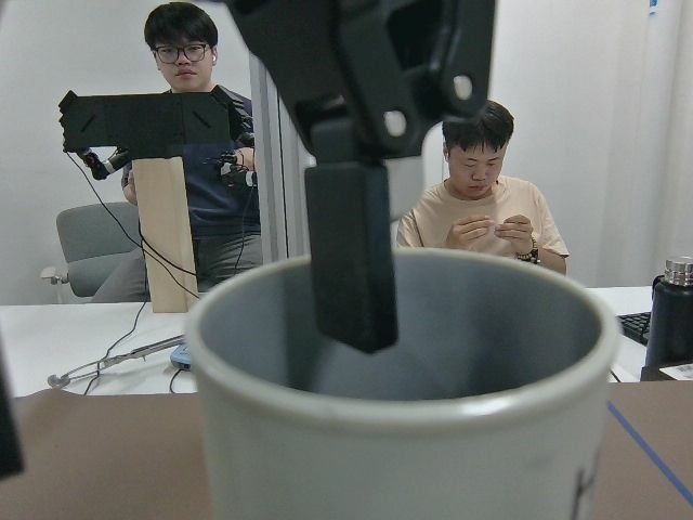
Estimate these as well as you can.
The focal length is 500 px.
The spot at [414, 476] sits 7.3 centimeters from the camera.
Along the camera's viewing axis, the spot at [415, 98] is 12.7 centimeters out.
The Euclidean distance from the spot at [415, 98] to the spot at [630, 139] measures 263.4 centimeters.
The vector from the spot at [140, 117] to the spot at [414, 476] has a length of 126.8 centimeters.
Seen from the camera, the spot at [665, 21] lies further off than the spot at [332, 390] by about 194.7 centimeters.
